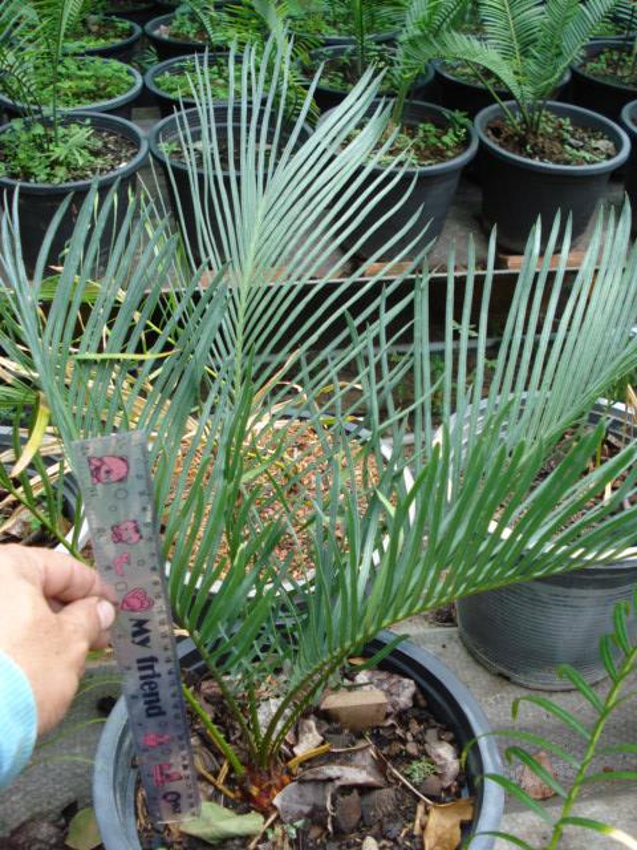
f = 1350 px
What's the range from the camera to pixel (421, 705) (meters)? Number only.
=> 0.711
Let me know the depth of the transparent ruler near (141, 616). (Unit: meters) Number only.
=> 0.559
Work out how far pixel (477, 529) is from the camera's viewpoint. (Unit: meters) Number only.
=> 0.536
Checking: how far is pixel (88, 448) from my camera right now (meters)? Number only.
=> 0.512
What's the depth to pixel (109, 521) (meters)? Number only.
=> 0.530
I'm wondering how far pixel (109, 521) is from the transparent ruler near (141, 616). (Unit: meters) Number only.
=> 0.052
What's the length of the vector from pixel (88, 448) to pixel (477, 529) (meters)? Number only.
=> 0.155
